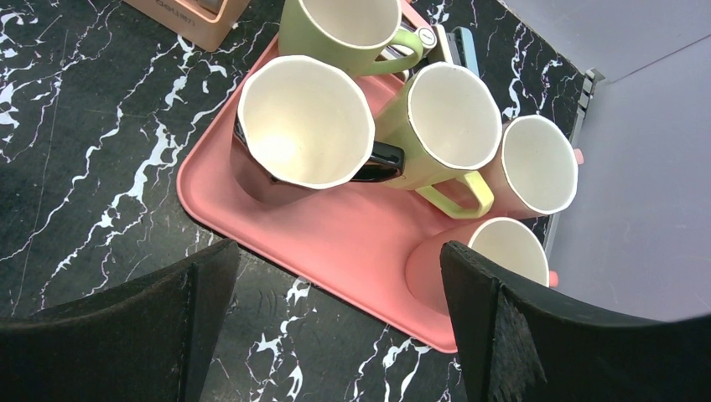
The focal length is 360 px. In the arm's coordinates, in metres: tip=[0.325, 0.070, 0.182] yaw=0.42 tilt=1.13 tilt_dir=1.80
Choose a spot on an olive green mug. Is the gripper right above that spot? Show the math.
Olive green mug: pixel (344, 28)
Spot straight below the gripper: (269, 268)
Error right in the picture ~ 0.049 m
Error up in the picture ~ 0.207 m
Picture right, in the arm's axes = (cos(yaw), sin(yaw)) = (cos(0.42), sin(0.42)) = (0.913, 0.408)
Picture up, in the arm's axes = (-sin(yaw), cos(yaw)) = (-0.408, 0.913)
Move = error right * picture right + error up * picture up = 0.049 * (0.913, 0.408) + 0.207 * (-0.408, 0.913) = (-0.040, 0.209) m
Target = tip + move = (0.325, 0.070) + (-0.040, 0.209) = (0.285, 0.279) m
Distance to move = sqrt((-0.040)**2 + 0.209**2) = 0.213 m
Lined up (within 0.02 m)? 0.213 >= 0.02, so no
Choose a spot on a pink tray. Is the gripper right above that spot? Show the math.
Pink tray: pixel (341, 236)
Spot straight below the gripper: (269, 268)
Error right in the picture ~ 0.062 m
Error up in the picture ~ 0.029 m
Picture right, in the arm's axes = (cos(yaw), sin(yaw)) = (cos(0.42), sin(0.42)) = (0.913, 0.408)
Picture up, in the arm's axes = (-sin(yaw), cos(yaw)) = (-0.408, 0.913)
Move = error right * picture right + error up * picture up = 0.062 * (0.913, 0.408) + 0.029 * (-0.408, 0.913) = (0.045, 0.052) m
Target = tip + move = (0.325, 0.070) + (0.045, 0.052) = (0.370, 0.122) m
Distance to move = sqrt(0.045**2 + 0.052**2) = 0.069 m
Lined up (within 0.02 m)? 0.069 >= 0.02, so no
